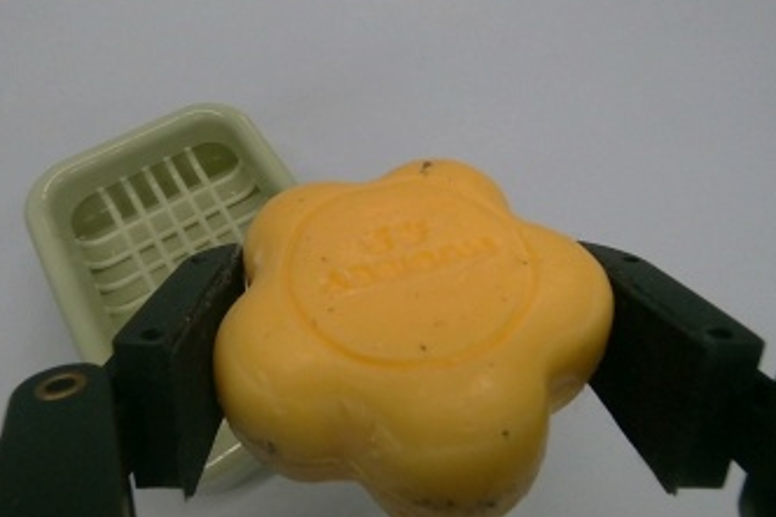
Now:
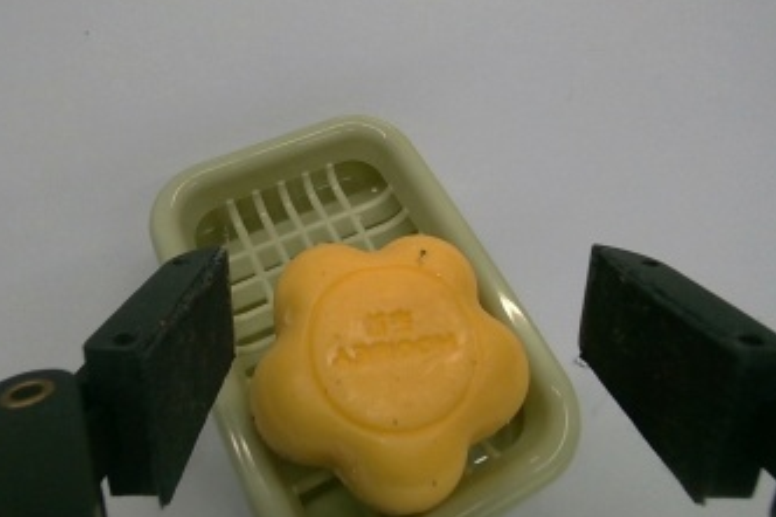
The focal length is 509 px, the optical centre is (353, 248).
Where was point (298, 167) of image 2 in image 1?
[160, 152]
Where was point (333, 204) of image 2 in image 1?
[194, 181]
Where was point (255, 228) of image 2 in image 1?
[129, 209]
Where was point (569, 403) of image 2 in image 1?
hidden
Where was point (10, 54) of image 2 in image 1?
out of view
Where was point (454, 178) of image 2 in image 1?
[313, 149]
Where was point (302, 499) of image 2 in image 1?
hidden
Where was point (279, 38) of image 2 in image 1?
[155, 40]
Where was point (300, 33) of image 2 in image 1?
[174, 34]
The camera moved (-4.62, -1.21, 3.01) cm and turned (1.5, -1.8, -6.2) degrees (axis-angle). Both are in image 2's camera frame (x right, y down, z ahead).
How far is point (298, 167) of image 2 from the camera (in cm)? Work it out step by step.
In image 1: (160, 152)
Lens distortion: small
With the camera's turn undone = (160, 152) rotated by (-1.5, 1.8, 6.2) degrees = (190, 148)
Shift in x = 190 - 298 = -108 px
Pixels from centre = 190 - 353 = -163 px
Depth = (focal length * move right - pixels from centre * move ahead) / shift = (509 * (-4.62) - (-163) * 3.01) / (-108) = (-2351.58 - (-490.63)) / (-108) = -1860.95 / (-108) = 17.2 cm
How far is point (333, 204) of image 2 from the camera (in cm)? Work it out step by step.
In image 1: (194, 181)
Lens distortion: small
With the camera's turn undone = (194, 181) rotated by (-1.5, 1.8, 6.2) degrees = (219, 179)
Shift in x = 219 - 333 = -114 px
Pixels from centre = 219 - 353 = -134 px
Depth = (focal length * move right - pixels from centre * move ahead) / shift = (509 * (-4.62) - (-134) * 3.01) / (-114) = (-2351.58 - (-403.34)) / (-114) = -1948.24 / (-114) = 17.1 cm
